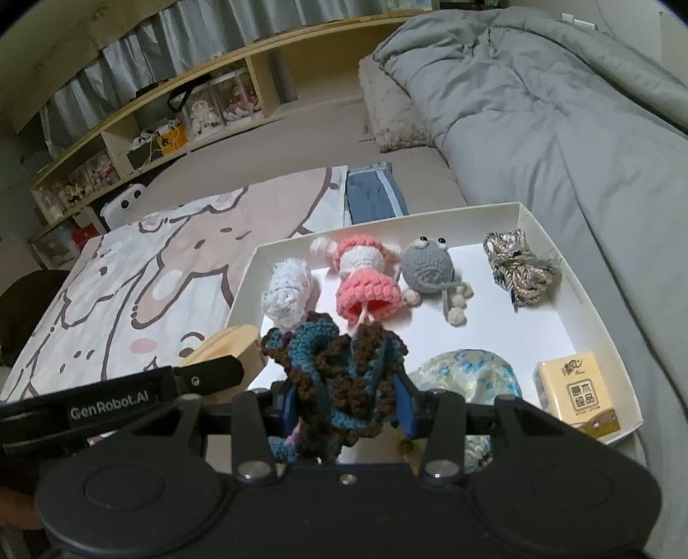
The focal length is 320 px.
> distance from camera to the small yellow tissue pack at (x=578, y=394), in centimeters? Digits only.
18.2
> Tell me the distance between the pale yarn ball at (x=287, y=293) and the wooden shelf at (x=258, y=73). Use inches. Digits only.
38.9
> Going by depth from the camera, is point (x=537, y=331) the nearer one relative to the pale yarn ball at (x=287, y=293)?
Yes
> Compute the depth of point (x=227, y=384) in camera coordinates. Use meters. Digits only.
0.144
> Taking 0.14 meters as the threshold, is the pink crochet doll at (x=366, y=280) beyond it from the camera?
Yes
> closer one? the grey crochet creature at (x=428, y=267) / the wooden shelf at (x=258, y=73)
grey crochet creature
